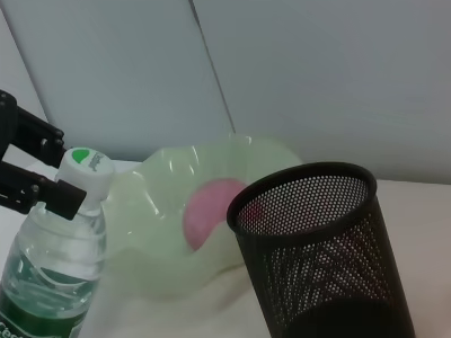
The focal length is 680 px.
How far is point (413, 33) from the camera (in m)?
0.509
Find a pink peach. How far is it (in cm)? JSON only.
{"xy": [212, 207], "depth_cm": 53.5}
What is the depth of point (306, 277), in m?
0.353
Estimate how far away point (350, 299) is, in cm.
35.5
